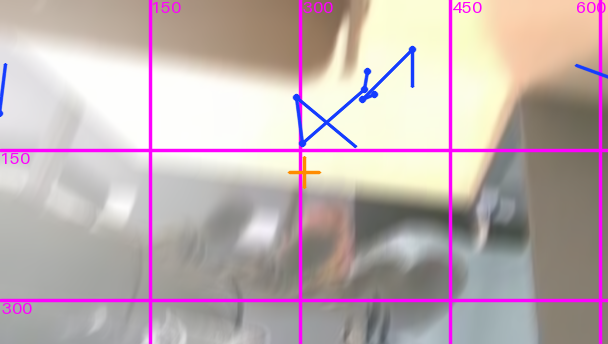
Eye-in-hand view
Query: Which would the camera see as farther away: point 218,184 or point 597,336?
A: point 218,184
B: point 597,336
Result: A
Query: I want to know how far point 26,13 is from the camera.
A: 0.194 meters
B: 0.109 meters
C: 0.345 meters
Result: A
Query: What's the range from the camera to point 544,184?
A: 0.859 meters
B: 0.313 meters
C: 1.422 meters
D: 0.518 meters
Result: B
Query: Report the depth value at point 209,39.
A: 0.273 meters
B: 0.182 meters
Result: B
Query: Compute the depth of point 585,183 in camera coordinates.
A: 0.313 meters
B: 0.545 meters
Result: A
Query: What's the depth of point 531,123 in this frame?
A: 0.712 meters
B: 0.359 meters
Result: B
